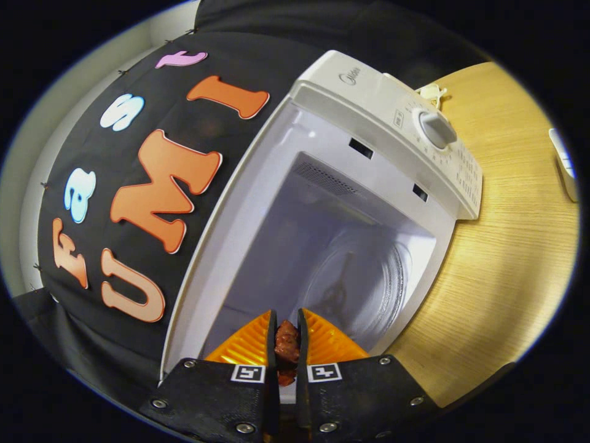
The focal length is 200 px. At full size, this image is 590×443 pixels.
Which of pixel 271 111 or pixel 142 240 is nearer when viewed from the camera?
pixel 142 240

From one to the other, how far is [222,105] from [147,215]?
1.522ft

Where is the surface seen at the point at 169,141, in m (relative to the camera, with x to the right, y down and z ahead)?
(-0.384, -0.293, 0.490)

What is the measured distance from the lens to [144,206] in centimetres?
48.2

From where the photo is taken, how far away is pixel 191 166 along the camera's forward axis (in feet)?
1.694

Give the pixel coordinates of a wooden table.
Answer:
(506, 246)

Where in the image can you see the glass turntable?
(370, 283)

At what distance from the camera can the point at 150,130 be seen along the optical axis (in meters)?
0.467

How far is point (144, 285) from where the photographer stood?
0.500 metres

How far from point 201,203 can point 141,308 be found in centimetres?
50.5

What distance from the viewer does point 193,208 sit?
527 mm

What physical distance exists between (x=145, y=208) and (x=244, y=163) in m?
0.551

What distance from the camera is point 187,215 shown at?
524 mm

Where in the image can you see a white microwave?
(377, 104)

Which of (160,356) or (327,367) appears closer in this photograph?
(327,367)

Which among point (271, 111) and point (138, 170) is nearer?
point (138, 170)

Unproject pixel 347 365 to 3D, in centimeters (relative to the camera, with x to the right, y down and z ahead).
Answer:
(2.4, 7.0, 6.2)

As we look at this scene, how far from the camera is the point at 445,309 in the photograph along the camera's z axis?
16.7cm

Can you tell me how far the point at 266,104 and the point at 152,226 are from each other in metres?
0.574

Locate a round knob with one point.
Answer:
(436, 128)

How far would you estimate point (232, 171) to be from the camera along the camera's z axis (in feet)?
1.804
